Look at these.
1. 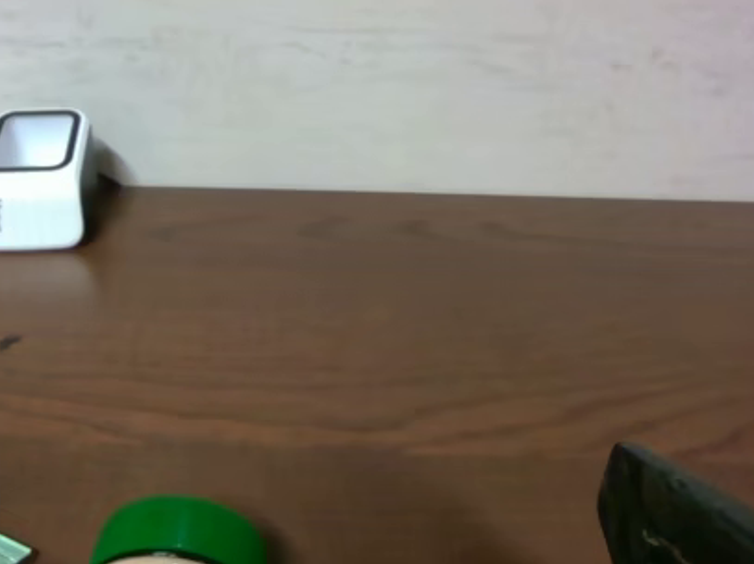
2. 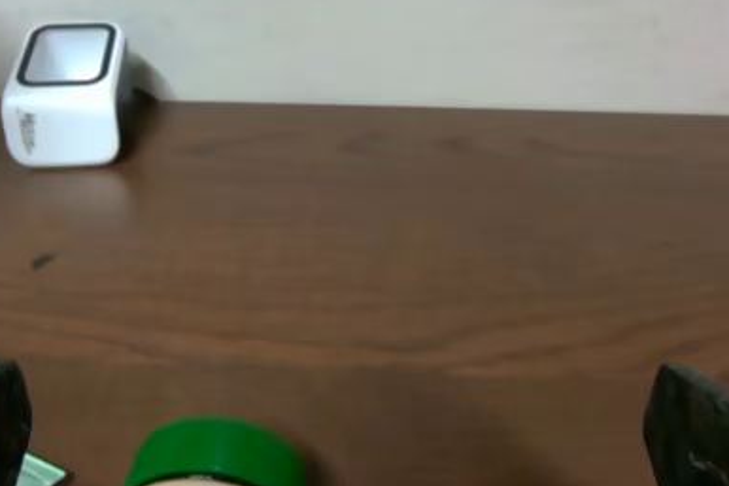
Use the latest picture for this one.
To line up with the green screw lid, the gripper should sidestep left.
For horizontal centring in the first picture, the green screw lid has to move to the right.
